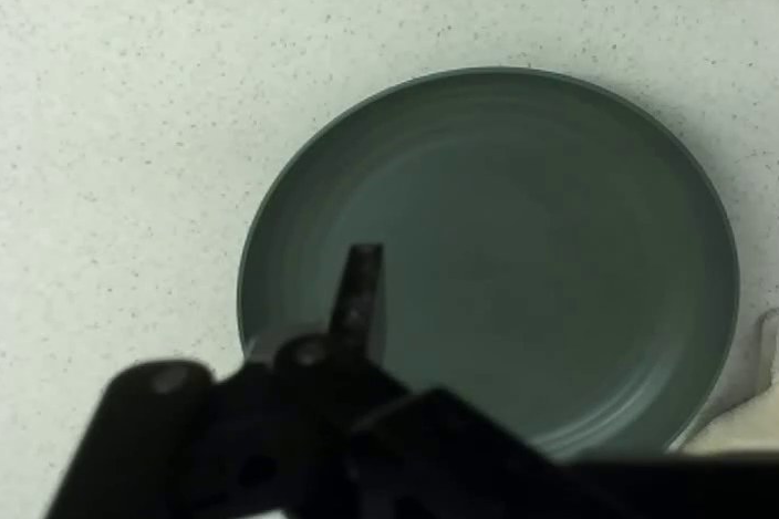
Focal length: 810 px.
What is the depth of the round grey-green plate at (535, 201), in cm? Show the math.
Physical span ≈ 24.4 cm
Edge pixels: (287, 166), (732, 329)
Apparent span = sqrt((732 - 287)^2 + (329 - 166)^2) = 474 px
Depth = focal length * physical span / apparent span = 810 * 24.4 / 474 = 41.7 cm
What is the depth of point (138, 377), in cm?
10.7
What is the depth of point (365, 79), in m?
0.406
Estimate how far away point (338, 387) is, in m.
0.108
